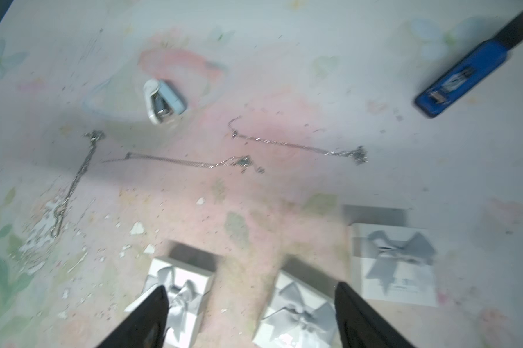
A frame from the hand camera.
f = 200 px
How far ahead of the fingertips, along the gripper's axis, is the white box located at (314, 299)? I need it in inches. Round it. ~3 inches
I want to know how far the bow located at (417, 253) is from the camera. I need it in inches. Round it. ~8 inches
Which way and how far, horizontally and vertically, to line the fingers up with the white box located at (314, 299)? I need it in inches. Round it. right 3 inches; down 4 inches
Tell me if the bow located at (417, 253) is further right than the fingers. yes
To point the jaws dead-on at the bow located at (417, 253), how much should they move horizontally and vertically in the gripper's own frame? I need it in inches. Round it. right 7 inches; down 3 inches
